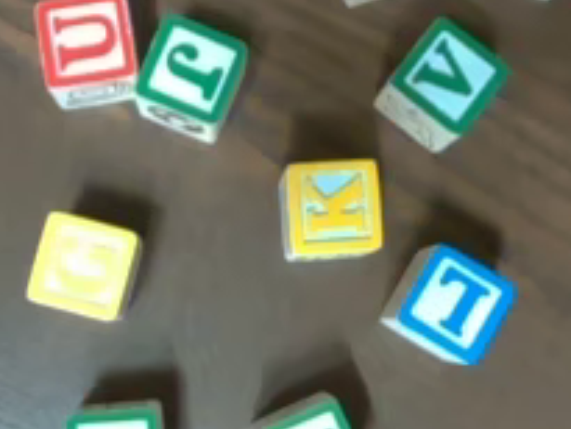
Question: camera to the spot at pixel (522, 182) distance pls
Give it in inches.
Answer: About 13.2 inches

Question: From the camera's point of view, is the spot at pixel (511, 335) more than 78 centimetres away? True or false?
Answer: False

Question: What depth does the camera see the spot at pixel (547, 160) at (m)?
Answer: About 0.338 metres

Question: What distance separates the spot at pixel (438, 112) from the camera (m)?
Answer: About 0.305 metres

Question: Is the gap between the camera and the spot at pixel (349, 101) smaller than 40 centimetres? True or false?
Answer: True

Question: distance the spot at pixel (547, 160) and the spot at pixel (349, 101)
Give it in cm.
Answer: About 7.5 centimetres

